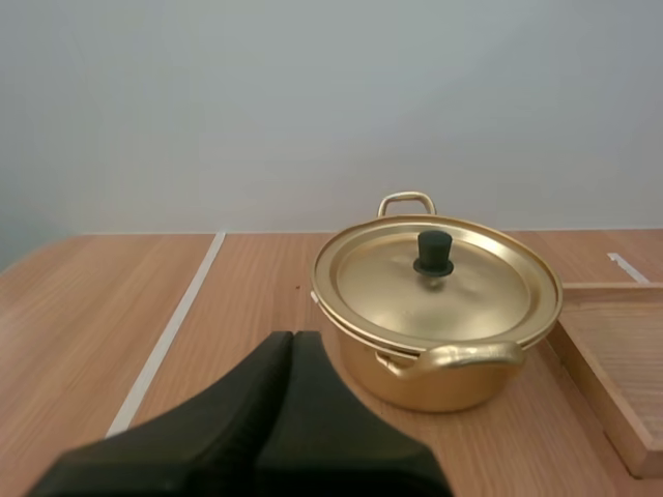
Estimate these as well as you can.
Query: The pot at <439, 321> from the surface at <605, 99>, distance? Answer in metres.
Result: 0.344 m
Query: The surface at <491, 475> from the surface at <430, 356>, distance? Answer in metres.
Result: 0.095 m
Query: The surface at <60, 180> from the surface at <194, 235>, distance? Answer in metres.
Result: 0.165 m
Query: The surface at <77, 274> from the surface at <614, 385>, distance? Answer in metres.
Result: 0.489 m
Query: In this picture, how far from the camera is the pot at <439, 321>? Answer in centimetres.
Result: 24.3 cm
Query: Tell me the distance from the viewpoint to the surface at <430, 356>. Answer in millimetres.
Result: 199 mm
